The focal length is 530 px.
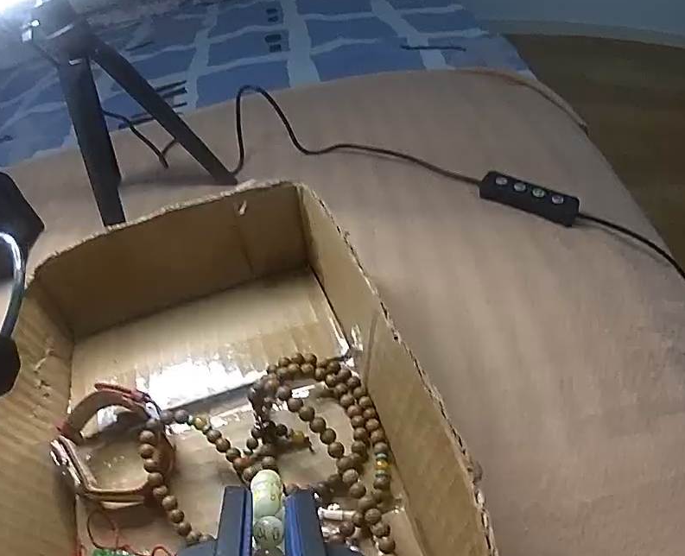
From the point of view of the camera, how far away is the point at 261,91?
541 mm

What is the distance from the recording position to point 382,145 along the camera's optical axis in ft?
1.408

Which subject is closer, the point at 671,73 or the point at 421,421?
the point at 421,421

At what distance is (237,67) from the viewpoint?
64.8 centimetres

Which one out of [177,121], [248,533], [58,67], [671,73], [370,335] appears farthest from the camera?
[671,73]

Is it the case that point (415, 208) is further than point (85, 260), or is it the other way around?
point (415, 208)

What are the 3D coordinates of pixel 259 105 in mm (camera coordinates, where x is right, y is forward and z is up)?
(-78, 514, 176)

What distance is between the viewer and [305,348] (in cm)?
27.4

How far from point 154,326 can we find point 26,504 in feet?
0.440

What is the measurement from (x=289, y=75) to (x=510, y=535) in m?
0.541

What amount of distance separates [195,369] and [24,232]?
0.234 metres

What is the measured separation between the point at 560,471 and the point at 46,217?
44.5cm

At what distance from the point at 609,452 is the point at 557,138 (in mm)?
295

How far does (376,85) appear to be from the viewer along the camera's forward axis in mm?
516

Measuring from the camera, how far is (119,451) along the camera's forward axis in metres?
0.239

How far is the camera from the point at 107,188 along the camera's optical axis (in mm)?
339

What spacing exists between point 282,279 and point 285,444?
11.1 cm

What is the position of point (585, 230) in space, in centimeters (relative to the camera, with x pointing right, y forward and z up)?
(16.4, 33.3, 3.6)

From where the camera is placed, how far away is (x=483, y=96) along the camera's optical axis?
0.489 metres

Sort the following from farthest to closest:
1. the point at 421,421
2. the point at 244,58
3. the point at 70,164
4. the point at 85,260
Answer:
1. the point at 244,58
2. the point at 70,164
3. the point at 85,260
4. the point at 421,421

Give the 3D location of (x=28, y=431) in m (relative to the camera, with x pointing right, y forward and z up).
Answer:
(-0.149, 0.215, -0.070)

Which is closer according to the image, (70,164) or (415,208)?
(415,208)

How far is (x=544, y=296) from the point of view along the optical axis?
0.965 feet
